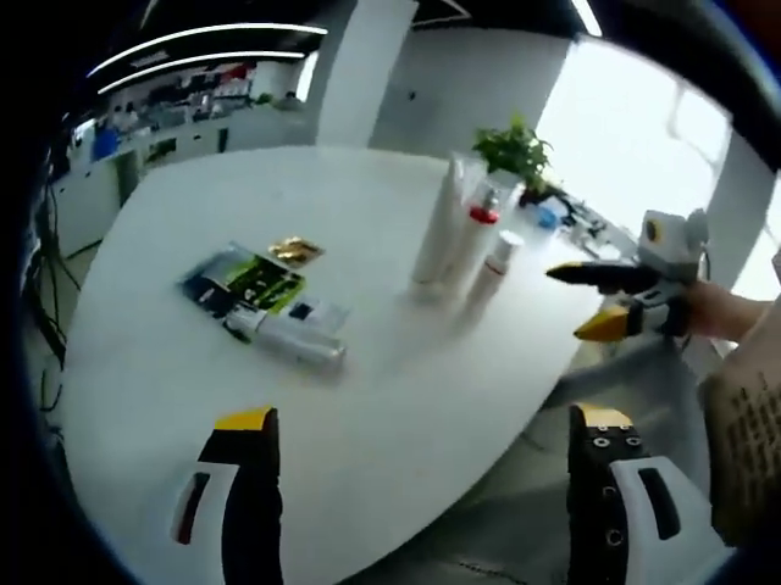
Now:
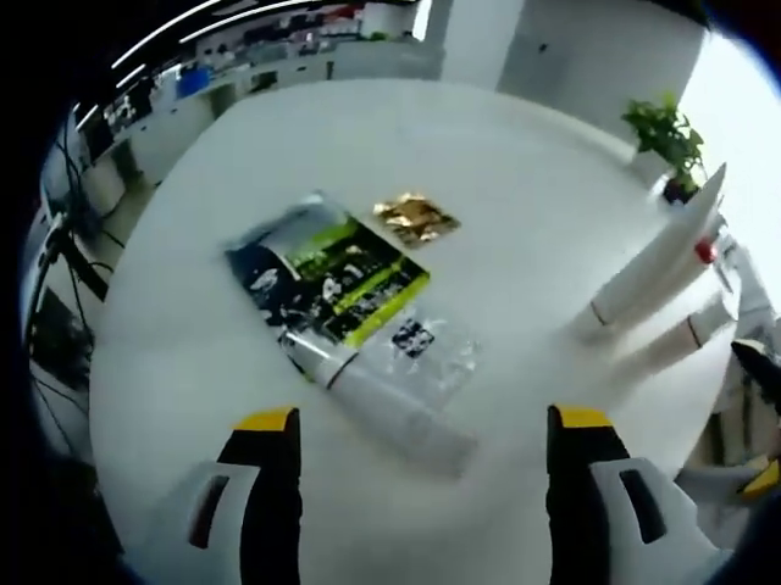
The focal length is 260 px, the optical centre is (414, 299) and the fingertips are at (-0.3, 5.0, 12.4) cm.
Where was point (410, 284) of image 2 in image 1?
[295, 287]
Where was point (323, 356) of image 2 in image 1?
[249, 319]
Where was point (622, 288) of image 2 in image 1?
[423, 254]
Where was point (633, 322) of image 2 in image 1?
[453, 280]
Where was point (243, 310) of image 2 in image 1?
[196, 314]
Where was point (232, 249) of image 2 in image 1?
[181, 281]
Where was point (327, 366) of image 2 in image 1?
[252, 323]
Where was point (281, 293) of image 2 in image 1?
[219, 300]
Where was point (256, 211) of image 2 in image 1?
[189, 254]
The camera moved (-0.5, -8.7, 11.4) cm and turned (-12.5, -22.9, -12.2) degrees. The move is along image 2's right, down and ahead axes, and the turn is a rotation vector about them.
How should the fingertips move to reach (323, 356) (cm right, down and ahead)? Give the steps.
Match in image 1: (249, 319)
Lens distortion: noticeable, but triangulation still works here
With the camera's turn undone = (249, 319) rotated by (12.5, 22.9, 12.2) degrees = (374, 242)
Parallax in y = 242 − 356 = -114 px
Pixels from centre = 242 − 299 = -57 px
Depth = (focal length × move down − pixels from centre × move ahead) / parallax = (260 × (-8.7) − (-57) × 11.4) / (-114) = (-2262 − (-649.8)) / (-114) = -1612.2 / (-114) = 14.1 cm
Right of the camera ≈ -5.2 cm
Down from the camera ≈ 3.3 cm
Offset = (right, down, depth) − fingertips = (-5.2, 3.3, 14.1) − (-0.3, 5.0, 12.4) = (-4.9, -1.7, 1.7) cm
Is that point where the fingertips would close? no
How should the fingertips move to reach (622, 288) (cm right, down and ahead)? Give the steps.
Match in image 1: (423, 254)
Lens distortion: noticeable, but triangulation still works here
With the camera's turn undone = (423, 254) rotated by (12.5, 22.9, 12.2) degrees = (557, 199)
Parallax in y = 199 − 288 = -89 px
Pixels from centre = 199 − 299 = -100 px
Depth = (focal length × move down − pixels from centre × move ahead) / parallax = (260 × (-8.7) − (-100) × 11.4) / (-89) = (-2262 − (-1140)) / (-89) = -1122 / (-89) = 12.6 cm
Right of the camera ≈ 13.3 cm
Down from the camera ≈ -0.7 cm
Offset = (right, down, depth) − fingertips = (13.3, -0.7, 12.6) − (-0.3, 5.0, 12.4) = (13.6, -5.7, 0.2) cm
Is that point where the fingertips would close? no
